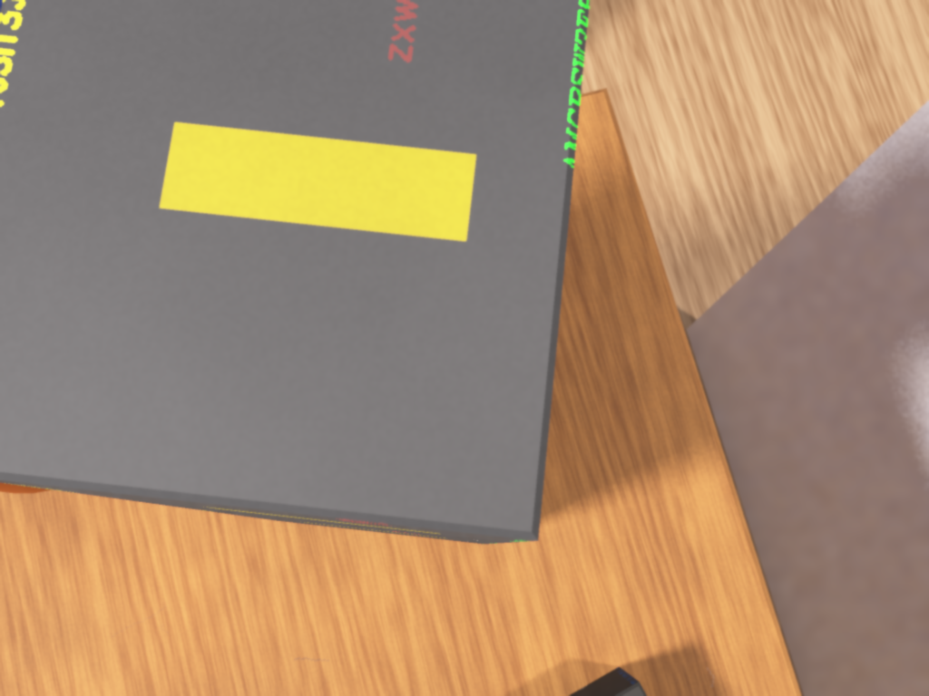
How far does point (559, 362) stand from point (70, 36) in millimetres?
230

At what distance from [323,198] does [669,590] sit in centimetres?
23.7

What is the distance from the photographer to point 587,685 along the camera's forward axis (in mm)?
303

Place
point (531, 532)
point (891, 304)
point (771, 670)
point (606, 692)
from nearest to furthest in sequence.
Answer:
point (531, 532)
point (606, 692)
point (771, 670)
point (891, 304)

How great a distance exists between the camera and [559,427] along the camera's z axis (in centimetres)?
32.0

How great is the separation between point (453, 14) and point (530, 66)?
1.0 centimetres

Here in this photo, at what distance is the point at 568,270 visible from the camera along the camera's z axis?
13.00 inches

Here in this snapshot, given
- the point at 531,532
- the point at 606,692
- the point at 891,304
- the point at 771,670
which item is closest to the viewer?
the point at 531,532

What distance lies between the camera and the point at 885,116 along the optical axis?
1.054 meters

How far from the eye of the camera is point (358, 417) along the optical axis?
0.102m

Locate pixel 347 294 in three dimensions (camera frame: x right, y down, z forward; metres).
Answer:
(-0.012, -0.006, 0.104)

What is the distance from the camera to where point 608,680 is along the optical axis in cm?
29.4

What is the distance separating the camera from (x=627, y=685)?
27.4 centimetres

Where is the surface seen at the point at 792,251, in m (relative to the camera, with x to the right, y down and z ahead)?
(0.228, -0.067, 0.699)

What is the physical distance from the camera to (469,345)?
0.339 feet

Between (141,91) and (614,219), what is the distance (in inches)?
9.49

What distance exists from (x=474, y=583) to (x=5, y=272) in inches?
8.94

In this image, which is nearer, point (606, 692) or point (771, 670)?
point (606, 692)

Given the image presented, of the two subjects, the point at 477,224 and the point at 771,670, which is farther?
the point at 771,670

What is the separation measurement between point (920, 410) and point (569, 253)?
0.343m

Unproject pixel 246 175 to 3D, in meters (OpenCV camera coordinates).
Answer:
(-0.023, -0.018, 0.107)

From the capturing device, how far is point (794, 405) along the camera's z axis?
0.772 m
